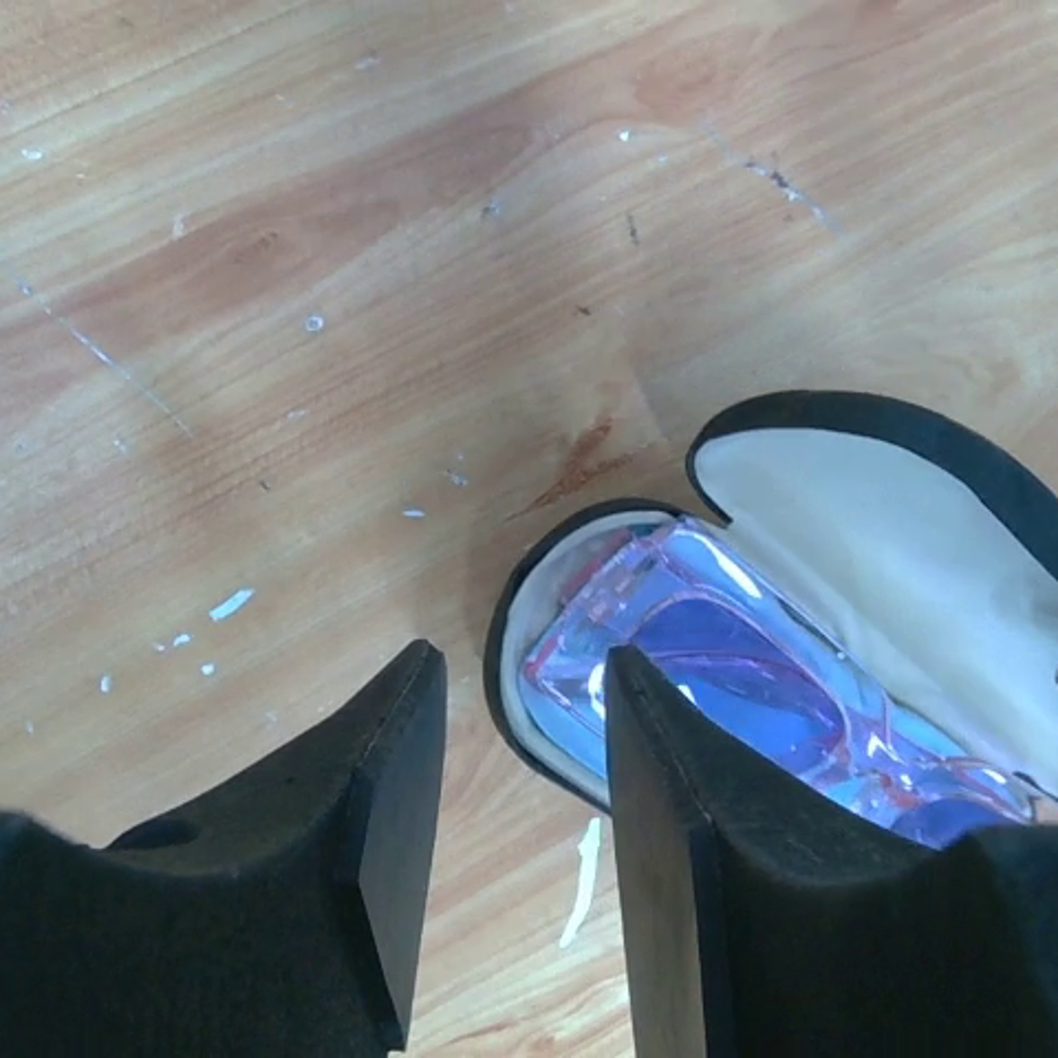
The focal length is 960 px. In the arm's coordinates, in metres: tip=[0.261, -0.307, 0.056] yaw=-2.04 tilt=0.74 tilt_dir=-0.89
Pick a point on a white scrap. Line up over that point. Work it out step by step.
White scrap: pixel (589, 838)
Where the gripper would land: (444, 584)
Error right in the picture ≈ 0.036 m
Error up in the picture ≈ -0.065 m
Picture right, in the arm's axes = (cos(yaw), sin(yaw)) = (cos(-2.04), sin(-2.04)) = (-0.452, -0.892)
Picture up, in the arm's axes = (-sin(yaw), cos(yaw)) = (0.892, -0.452)
Move = error right × picture right + error up × picture up = 0.036 × (-0.452, -0.892) + (-0.065) × (0.892, -0.452) = (-0.074, -0.003) m
Target = tip + move = (0.261, -0.307) + (-0.074, -0.003) = (0.187, -0.310) m
Distance to move = √((-0.074)² + (-0.003)²) = 0.074 m
Already lined up (within 0.02 m)? 0.074 ≥ 0.02, so no
